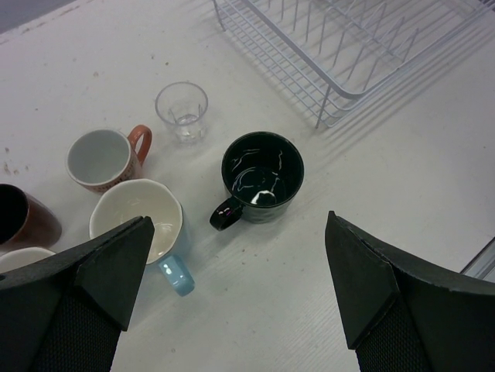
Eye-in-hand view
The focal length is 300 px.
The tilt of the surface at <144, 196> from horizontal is 44°.
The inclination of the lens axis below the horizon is 70°.
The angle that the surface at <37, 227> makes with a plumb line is 4°.
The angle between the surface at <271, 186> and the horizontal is 11°.
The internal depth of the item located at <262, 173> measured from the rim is 81 mm.
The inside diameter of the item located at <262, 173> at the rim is 82 mm.
